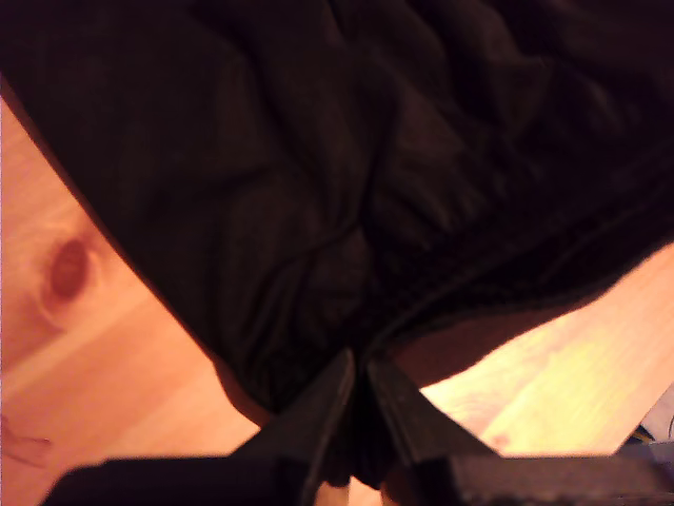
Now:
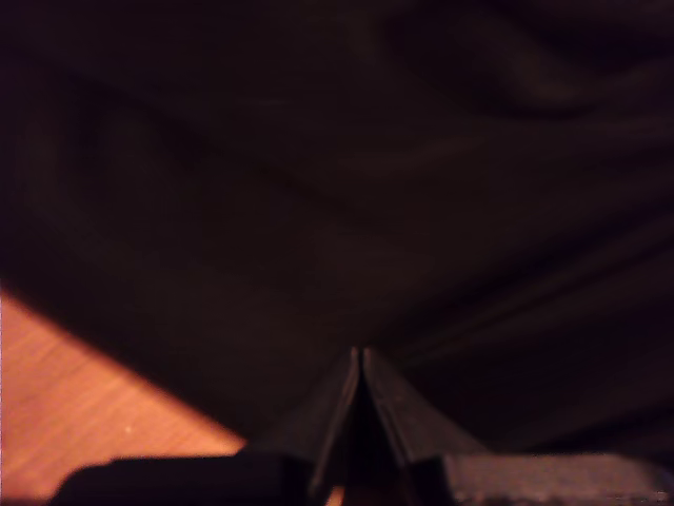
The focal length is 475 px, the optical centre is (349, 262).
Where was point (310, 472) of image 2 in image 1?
on the gripper
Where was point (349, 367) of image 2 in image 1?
on the gripper
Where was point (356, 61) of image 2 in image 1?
out of view
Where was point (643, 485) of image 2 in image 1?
on the gripper
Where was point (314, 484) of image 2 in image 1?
on the gripper
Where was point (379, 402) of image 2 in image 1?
on the gripper
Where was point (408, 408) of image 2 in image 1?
on the gripper
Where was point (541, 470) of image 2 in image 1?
on the gripper
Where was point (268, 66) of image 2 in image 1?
out of view
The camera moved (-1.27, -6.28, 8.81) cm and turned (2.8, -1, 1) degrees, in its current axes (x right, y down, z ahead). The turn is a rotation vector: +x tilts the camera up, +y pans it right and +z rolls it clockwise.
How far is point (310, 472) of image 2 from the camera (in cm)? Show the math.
Match in image 1: it moves with the camera, so can't triangulate
Estimated depth ≈ 7.1 cm
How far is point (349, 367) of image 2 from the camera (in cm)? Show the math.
Match in image 1: it moves with the camera, so can't triangulate
Estimated depth ≈ 11.6 cm
